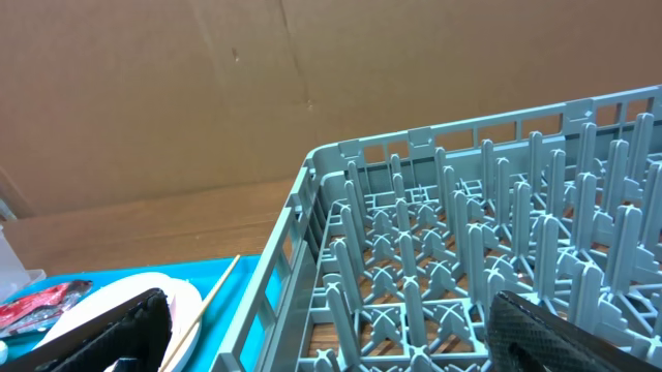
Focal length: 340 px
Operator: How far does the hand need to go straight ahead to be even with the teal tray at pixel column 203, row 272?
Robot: 272 millimeters
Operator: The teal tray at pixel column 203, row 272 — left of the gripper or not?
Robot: Yes
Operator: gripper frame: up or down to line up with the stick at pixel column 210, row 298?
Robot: Down
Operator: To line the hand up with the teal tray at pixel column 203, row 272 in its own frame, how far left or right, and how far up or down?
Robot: Left: 162 millimeters and down: 210 millimeters
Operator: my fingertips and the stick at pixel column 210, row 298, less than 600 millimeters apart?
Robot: Yes
